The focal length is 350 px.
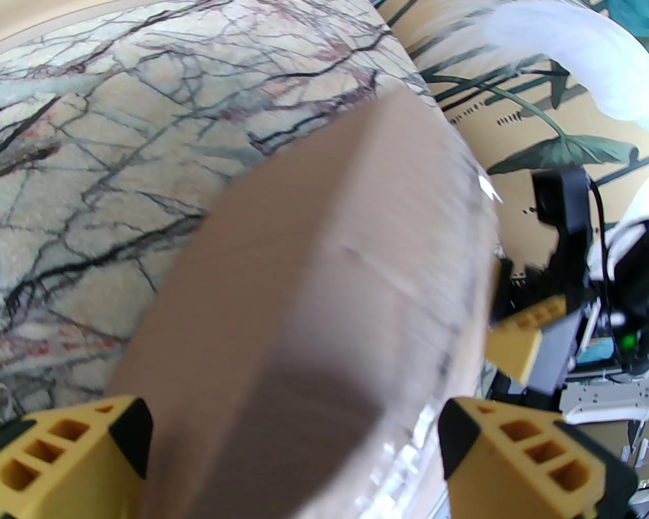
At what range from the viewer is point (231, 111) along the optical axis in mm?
285

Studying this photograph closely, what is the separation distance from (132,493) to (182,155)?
244 millimetres

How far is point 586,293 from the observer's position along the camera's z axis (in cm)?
18.4

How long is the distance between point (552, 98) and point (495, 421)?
2.090 ft

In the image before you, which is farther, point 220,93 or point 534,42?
point 534,42

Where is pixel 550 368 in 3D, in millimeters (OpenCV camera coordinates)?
(142, 68, 170)

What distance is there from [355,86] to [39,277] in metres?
0.410

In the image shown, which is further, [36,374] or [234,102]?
[234,102]

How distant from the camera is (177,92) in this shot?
25.3 centimetres

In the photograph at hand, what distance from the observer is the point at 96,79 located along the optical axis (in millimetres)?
204

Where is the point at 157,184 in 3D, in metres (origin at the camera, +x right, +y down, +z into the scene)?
(-0.125, -0.056, 0.234)

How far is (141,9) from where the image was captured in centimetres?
23.2

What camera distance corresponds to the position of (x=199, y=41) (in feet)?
0.894

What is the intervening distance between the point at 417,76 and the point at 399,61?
0.050m

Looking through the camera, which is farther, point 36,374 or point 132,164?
point 132,164

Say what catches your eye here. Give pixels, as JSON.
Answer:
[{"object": "express box", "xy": [327, 286]}]

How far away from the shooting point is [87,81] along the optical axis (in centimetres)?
19.9

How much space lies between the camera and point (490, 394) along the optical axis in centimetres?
53.0
